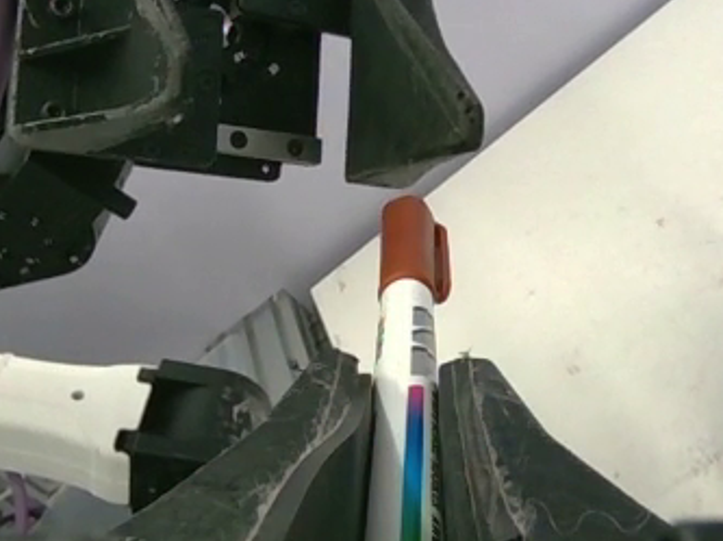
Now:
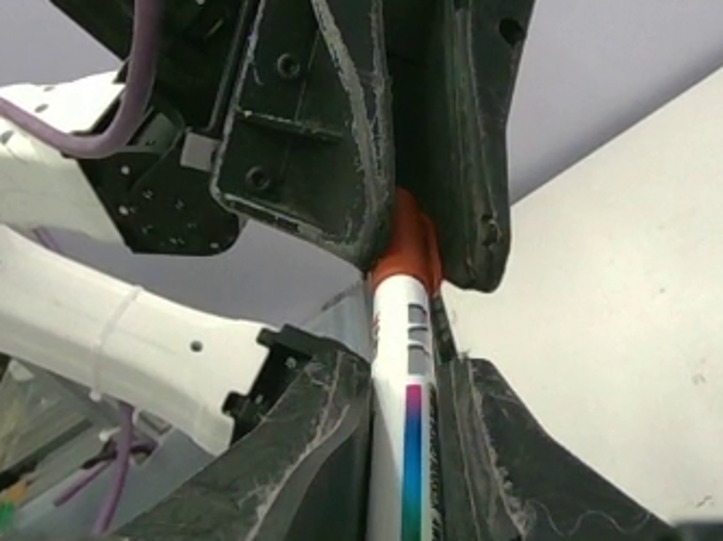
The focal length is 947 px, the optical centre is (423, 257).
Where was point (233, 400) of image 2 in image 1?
[124, 437]
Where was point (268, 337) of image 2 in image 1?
[149, 375]
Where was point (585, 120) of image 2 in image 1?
hidden
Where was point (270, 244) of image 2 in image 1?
[146, 290]
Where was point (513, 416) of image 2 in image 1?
on the gripper
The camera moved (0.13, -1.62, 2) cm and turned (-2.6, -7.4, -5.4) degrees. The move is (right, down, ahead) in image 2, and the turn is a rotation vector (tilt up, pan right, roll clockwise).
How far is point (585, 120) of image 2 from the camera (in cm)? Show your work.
Match in image 1: hidden, so can't triangulate
Estimated depth: about 80.0 cm
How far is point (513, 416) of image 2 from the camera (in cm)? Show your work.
Match in image 1: it moves with the camera, so can't triangulate
Estimated depth: about 11.0 cm
